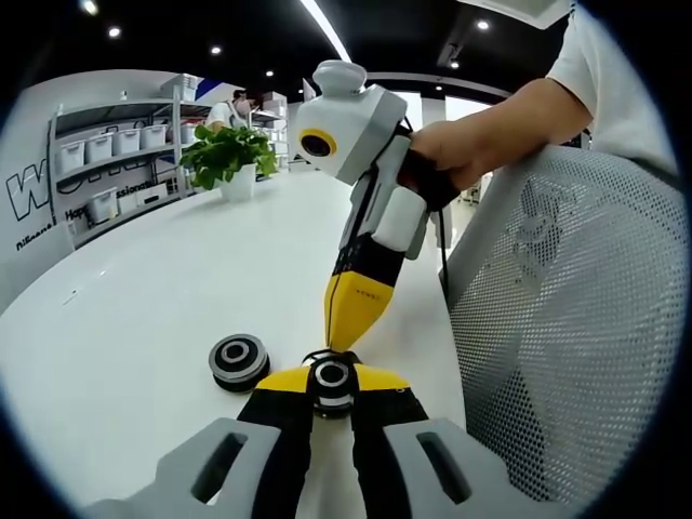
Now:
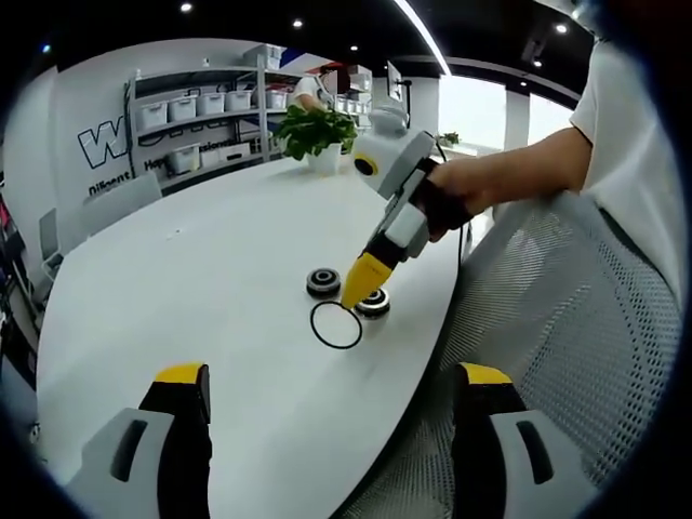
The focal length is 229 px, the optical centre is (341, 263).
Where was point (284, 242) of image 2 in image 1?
[183, 295]
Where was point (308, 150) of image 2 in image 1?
[219, 176]
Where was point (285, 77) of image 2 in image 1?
[201, 109]
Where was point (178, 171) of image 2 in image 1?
[97, 220]
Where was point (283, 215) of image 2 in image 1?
[186, 256]
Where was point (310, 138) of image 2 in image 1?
[220, 162]
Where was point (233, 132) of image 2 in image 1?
[149, 173]
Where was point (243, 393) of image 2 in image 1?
out of view
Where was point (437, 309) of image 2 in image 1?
[444, 362]
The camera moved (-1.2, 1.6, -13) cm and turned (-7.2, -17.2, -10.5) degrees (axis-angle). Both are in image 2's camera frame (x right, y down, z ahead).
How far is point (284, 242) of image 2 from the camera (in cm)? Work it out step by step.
Same point in image 1: (183, 295)
Lens distortion: too large to triangulate
Depth by eye ≈ 40.0 cm
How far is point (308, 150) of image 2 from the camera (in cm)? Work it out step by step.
Same point in image 1: (219, 176)
Lens distortion: too large to triangulate
Depth by eye ≈ 83.4 cm
